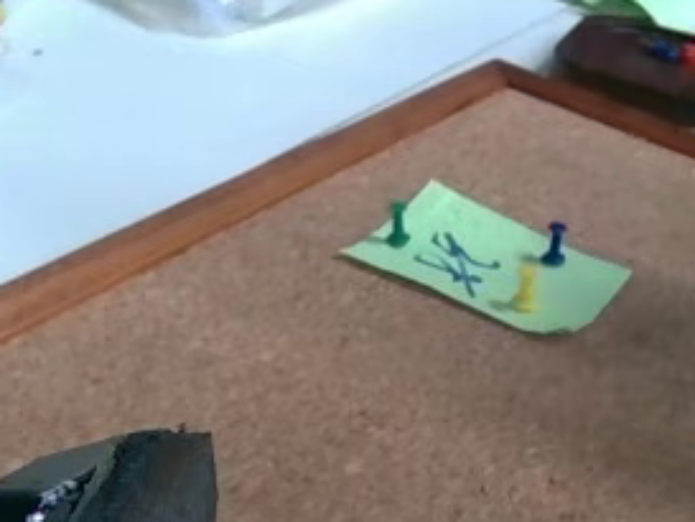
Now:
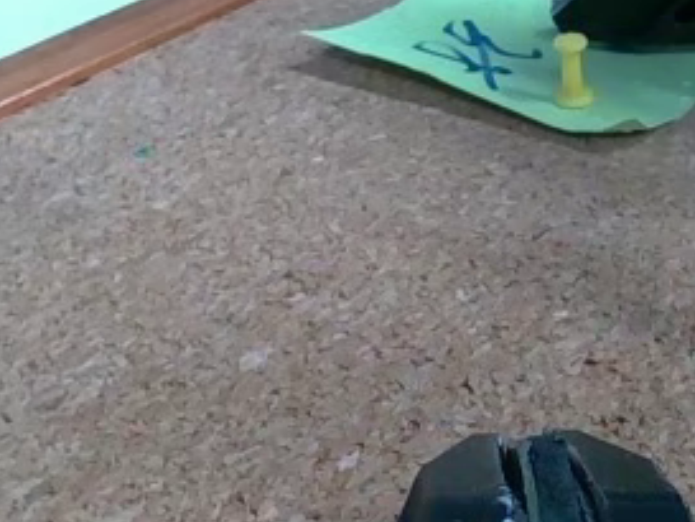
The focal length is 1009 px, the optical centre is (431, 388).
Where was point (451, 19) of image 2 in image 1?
[436, 231]
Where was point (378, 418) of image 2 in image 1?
[435, 508]
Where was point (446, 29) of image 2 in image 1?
[434, 240]
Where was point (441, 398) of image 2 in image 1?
[469, 498]
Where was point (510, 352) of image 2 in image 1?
[505, 472]
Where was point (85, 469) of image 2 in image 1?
out of view
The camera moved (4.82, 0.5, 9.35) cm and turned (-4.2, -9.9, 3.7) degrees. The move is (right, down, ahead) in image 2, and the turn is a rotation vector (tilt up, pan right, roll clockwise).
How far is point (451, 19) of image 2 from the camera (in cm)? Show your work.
In image 1: (436, 231)
Lens distortion: small
Without the rotation = (436, 231) rotated by (4.2, 9.9, -3.7) degrees = (601, 145)
Shift in x = 601 - 451 = 150 px
Pixels from centre = 601 - 431 = 170 px
Depth = (focal length × move right - pixels from centre × move ahead) / shift = (1009 × 4.82 - 170 × 9.35) / 150 = (4863.38 - 1589.5) / 150 = 3273.88 / 150 = 21.8 cm
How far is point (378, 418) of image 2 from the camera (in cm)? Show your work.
In image 1: (435, 508)
Lens distortion: small
Without the rotation = (435, 508) rotated by (4.2, 9.9, -3.7) degrees = (616, 429)
Shift in x = 616 - 378 = 238 px
Pixels from centre = 616 - 431 = 185 px
Depth = (focal length × move right - pixels from centre × move ahead) / shift = (1009 × 4.82 - 185 × 9.35) / 238 = (4863.38 - 1729.75) / 238 = 3133.63 / 238 = 13.2 cm
